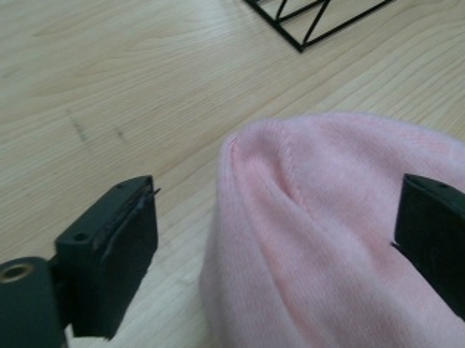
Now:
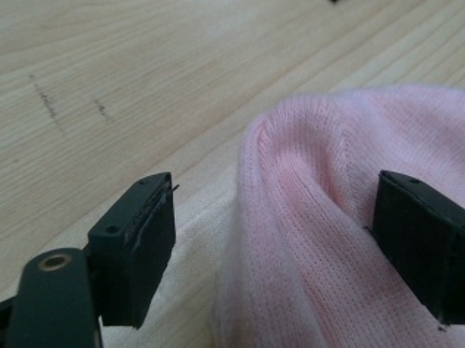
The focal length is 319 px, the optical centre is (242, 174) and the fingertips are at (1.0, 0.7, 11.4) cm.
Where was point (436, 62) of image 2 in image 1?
[379, 97]
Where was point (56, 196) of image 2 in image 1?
[85, 198]
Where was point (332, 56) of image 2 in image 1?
[298, 93]
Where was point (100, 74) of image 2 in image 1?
[120, 108]
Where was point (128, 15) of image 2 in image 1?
[142, 65]
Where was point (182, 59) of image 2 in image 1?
[182, 97]
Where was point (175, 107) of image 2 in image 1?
[176, 133]
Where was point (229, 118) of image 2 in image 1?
[217, 140]
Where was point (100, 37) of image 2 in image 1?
[120, 81]
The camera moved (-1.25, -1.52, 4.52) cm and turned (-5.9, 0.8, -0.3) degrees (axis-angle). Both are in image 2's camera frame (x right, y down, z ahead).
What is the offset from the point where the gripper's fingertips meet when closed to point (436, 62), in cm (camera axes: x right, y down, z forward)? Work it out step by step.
Same point in image 1: (379, 97)
Lens distortion: small
Corrected for the turn = (379, 97) rotated by (5.9, -0.8, 0.3) degrees = (378, 63)
Parallax in x = 378 - 436 = -58 px
Pixels from centre = 378 - 242 = 136 px
Depth = (focal length * move right - pixels from centre * move ahead) / parallax = (319 * (-1.25) - 136 * 4.52) / (-58) = (-398.75 - 614.72) / (-58) = -1013.47 / (-58) = 17.5 cm
Right of the camera = (x - centre x) * depth / focal length = (436 - 242) * 17.5 / 319 = 10.6 cm
Down from the camera = (y - centre y) * depth / focal length = (62 - 174) * 17.5 / 319 = -6.1 cm
Offset = (right, down, depth) - fingertips = (10.6, -6.1, 17.5) - (1.0, 0.7, 11.4) = (9.6, -6.8, 6.1) cm
Between the fingers? no
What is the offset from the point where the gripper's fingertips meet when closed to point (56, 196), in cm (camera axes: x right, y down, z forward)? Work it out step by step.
Same point in image 1: (85, 198)
Lens distortion: small
Corrected for the turn = (85, 198) rotated by (5.9, -0.8, 0.3) degrees = (80, 164)
Parallax in y = 164 - 196 = -32 px
Pixels from centre = 164 - 174 = -10 px
Depth = (focal length * move down - pixels from centre * move ahead) / parallax = (319 * (-1.52) - (-10) * 4.52) / (-32) = (-484.88 - (-45.2)) / (-32) = -439.68 / (-32) = 13.7 cm
Right of the camera = (x - centre x) * depth / focal length = (56 - 242) * 13.7 / 319 = -8.0 cm
Down from the camera = (y - centre y) * depth / focal length = (196 - 174) * 13.7 / 319 = 0.9 cm
Offset = (right, down, depth) - fingertips = (-8.0, 0.9, 13.7) - (1.0, 0.7, 11.4) = (-9.0, 0.2, 2.3) cm
Between the fingers? no
